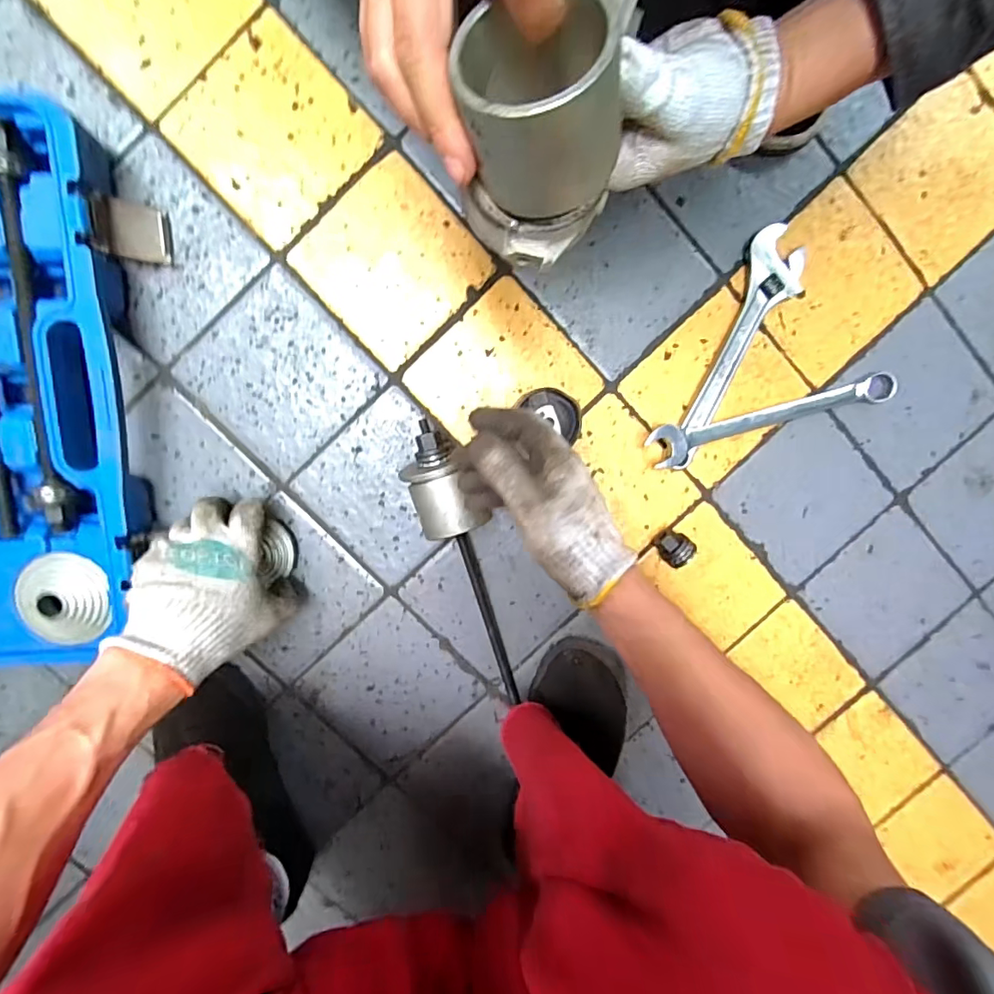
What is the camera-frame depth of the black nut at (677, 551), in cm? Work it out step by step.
Edge pixels: (659, 533), (689, 562)
Physical size across the line of sight ≈ 4.3 cm
Size in pixels = √((689 - 659)² + (562 - 533)²) = 42 px
Focal length ≈ 500 px
Depth = focal length · physical size / size in pixels = 500 · 4.3 / 42 = 51.2 cm
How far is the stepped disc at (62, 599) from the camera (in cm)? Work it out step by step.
Edge pixels: (13, 596), (110, 596)
Physical size across the line of sight ≈ 8.9 cm
Size in pixels = 110 - 13 = 97 px
Depth = focal length · physical size / size in pixels = 500 · 8.9 / 97 = 45.9 cm
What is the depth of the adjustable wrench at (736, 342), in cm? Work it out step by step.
Edge pixels: (785, 222), (704, 430)
Physical size across the line of sight ≈ 22.4 cm
Size in pixels = √((785 - 704)² + (430 - 222)²) = 223 px
Depth = focal length · physical size / size in pixels = 500 · 22.4 / 223 = 50.2 cm
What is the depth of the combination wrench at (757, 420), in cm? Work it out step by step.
Edge pixels: (645, 446), (898, 384)
Physical size across the line of sight ≈ 26.7 cm
Size in pixels = √((898 - 645)² + (446 - 384)²) = 260 px
Depth = focal length · physical size / size in pixels = 500 · 26.7 / 260 = 51.3 cm
